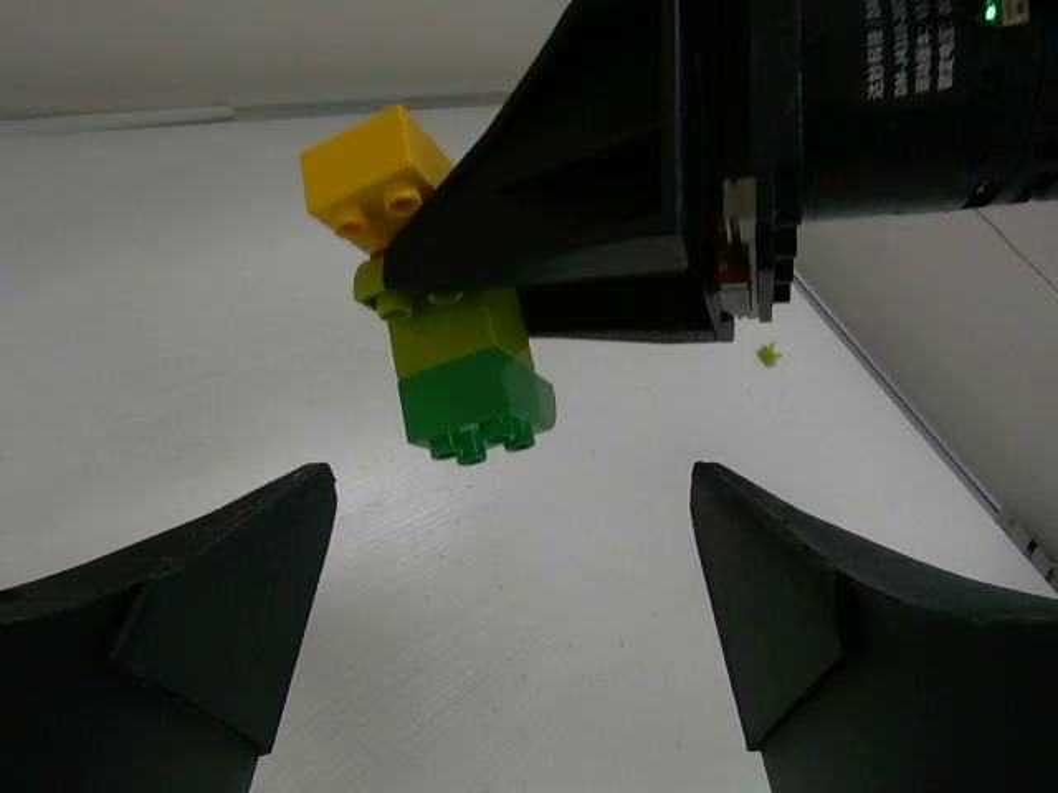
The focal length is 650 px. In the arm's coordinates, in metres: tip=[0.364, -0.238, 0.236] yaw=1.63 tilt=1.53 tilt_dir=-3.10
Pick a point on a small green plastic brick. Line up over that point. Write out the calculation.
Small green plastic brick: pixel (483, 400)
Where the gripper would land: (339, 688)
Error right in the picture ≈ -0.004 m
Error up in the picture ≈ 0.028 m
Picture right, in the arm's axes = (cos(yaw), sin(yaw)) = (cos(1.63), sin(1.63)) = (-0.059, 0.998)
Picture up, in the arm's axes = (-sin(yaw), cos(yaw)) = (-0.998, -0.059)
Move = error right * picture right + error up * picture up = -0.004 * (-0.059, 0.998) + 0.028 * (-0.998, -0.059) = (-0.028, -0.006) m
New position = tip + move = (0.364, -0.238) + (-0.028, -0.006) = (0.336, -0.244) m
Distance to move = sqrt((-0.028)^2 + (-0.006)^2) = 0.029 m
Lined up before the move (within 0.02 m)? 0.029 >= 0.02, so no
